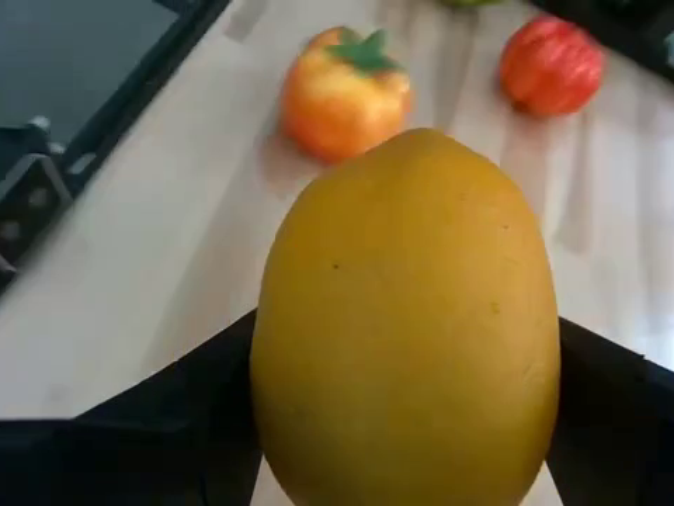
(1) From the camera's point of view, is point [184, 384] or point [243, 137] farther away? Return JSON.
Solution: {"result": "point [243, 137]"}
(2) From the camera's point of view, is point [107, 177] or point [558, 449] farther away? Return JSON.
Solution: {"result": "point [107, 177]"}
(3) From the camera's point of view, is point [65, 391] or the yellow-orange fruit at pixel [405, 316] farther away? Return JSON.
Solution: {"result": "point [65, 391]"}
